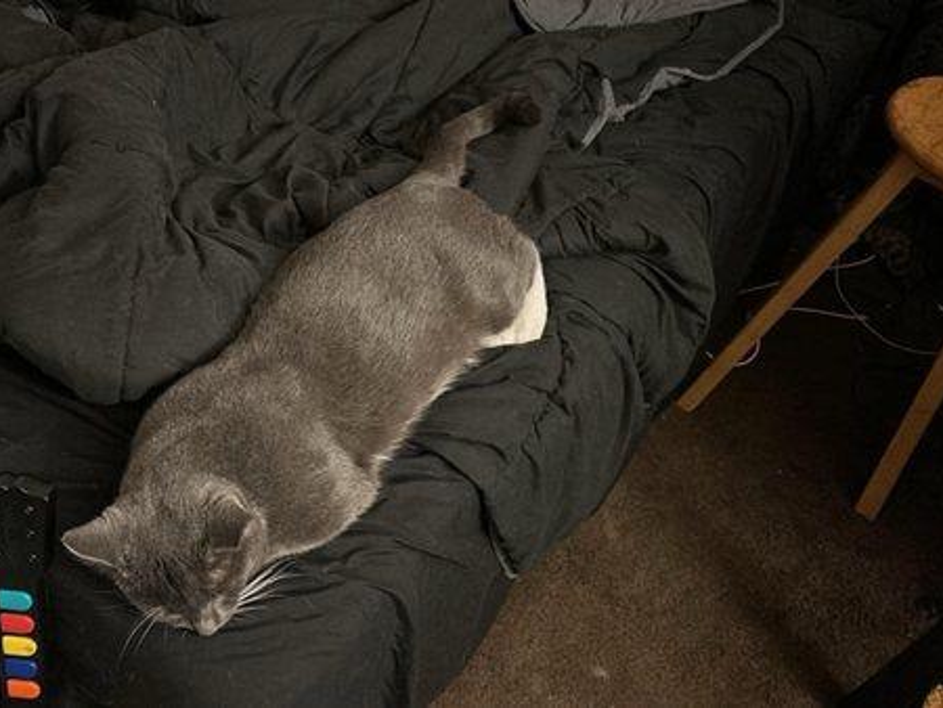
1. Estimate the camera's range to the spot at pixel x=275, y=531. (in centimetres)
99.7 cm
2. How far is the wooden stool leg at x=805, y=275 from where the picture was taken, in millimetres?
1468 mm
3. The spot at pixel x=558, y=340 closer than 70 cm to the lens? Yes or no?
No
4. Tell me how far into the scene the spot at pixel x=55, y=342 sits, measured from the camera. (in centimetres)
103.5 cm
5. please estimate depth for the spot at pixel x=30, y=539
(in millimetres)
926 mm
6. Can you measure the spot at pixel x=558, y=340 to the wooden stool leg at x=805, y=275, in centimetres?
44.4 cm
